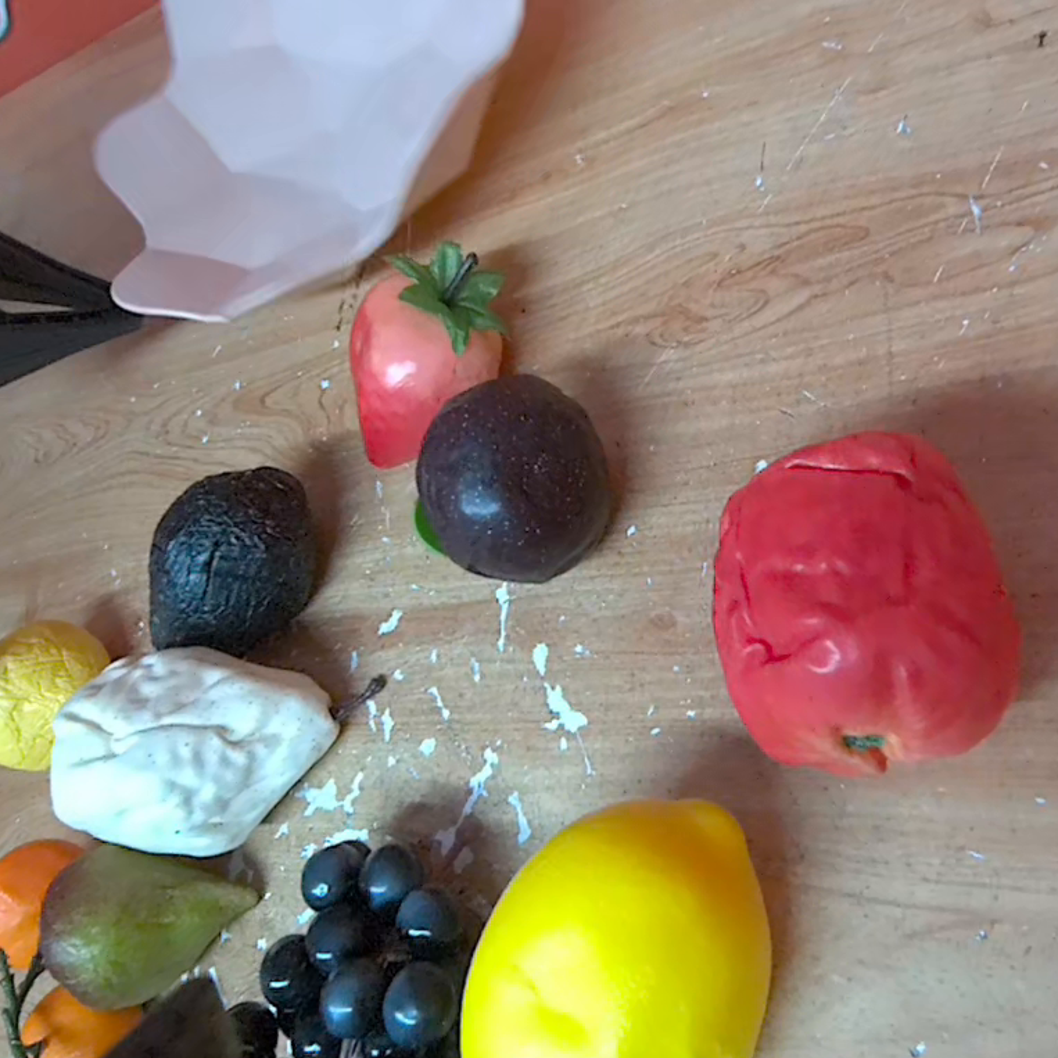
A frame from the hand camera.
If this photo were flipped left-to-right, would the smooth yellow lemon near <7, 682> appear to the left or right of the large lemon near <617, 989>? right
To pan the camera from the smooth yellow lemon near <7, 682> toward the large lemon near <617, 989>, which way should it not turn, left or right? left
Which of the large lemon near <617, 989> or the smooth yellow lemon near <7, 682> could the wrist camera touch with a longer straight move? the smooth yellow lemon
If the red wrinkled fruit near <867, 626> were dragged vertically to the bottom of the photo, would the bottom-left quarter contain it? no
